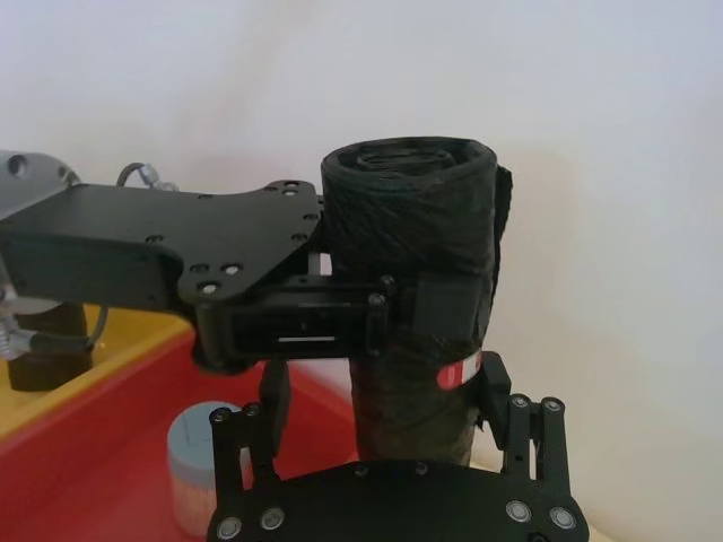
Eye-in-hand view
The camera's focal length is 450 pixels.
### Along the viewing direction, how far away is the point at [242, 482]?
About 0.120 meters from the camera.

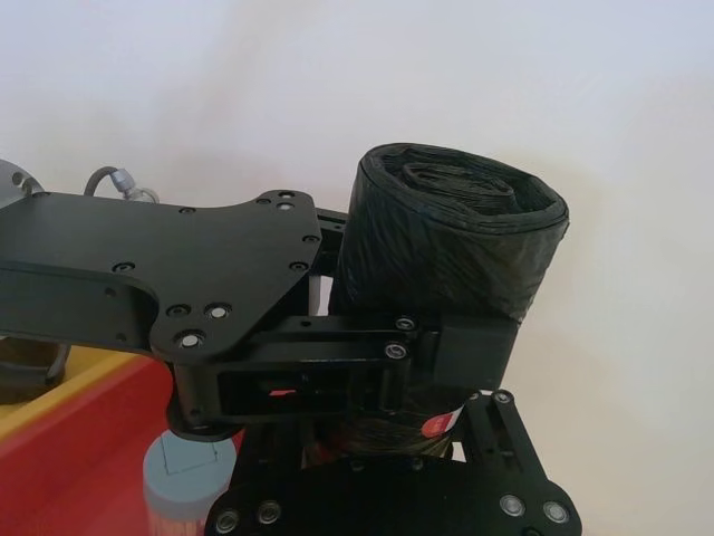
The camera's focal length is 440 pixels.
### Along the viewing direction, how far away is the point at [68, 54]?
About 0.322 meters from the camera.

